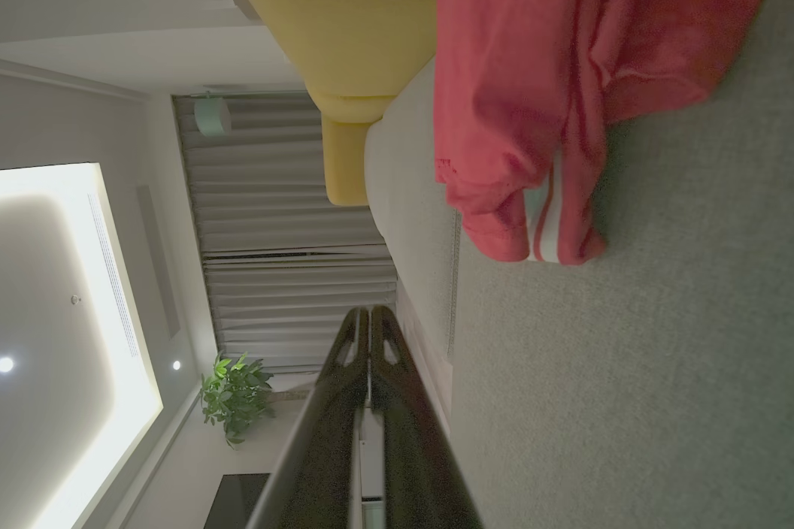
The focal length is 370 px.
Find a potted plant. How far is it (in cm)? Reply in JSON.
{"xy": [236, 388], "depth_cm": 344.3}
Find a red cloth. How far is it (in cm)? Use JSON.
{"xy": [564, 60], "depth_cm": 12.5}
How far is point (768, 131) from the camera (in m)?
0.097
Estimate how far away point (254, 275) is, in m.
3.933
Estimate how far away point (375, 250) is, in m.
3.850
